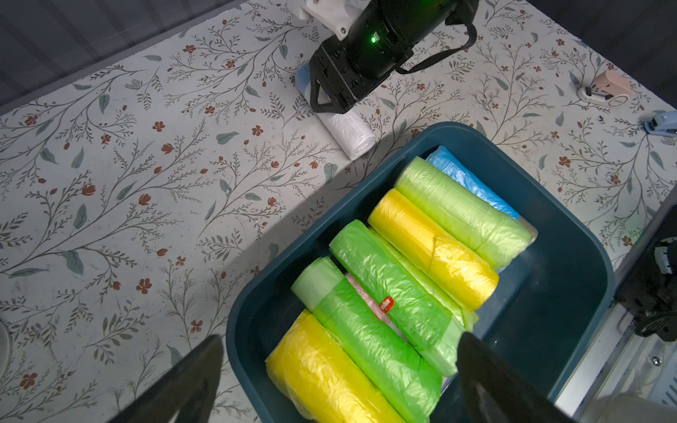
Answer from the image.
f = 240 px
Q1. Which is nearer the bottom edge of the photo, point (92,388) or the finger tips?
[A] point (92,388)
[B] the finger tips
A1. [A]

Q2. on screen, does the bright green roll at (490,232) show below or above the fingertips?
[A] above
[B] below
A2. [A]

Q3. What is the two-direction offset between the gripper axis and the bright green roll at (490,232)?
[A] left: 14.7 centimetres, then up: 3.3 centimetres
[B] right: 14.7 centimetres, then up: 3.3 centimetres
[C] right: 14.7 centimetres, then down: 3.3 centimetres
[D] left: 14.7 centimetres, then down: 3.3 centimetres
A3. [C]

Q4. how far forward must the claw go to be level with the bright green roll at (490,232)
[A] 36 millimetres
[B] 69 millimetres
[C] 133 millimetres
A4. [C]

